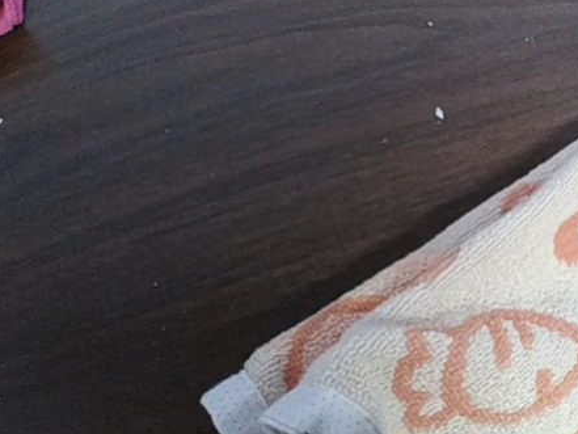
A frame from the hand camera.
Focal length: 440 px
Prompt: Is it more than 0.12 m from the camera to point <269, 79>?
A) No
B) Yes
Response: B) Yes

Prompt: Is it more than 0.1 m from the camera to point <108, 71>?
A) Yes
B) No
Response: A) Yes

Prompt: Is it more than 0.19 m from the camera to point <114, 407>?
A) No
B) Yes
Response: A) No

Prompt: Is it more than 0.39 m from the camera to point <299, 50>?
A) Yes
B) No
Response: B) No

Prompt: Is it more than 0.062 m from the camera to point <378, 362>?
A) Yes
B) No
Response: A) Yes

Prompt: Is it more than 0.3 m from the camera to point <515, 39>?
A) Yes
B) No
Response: B) No

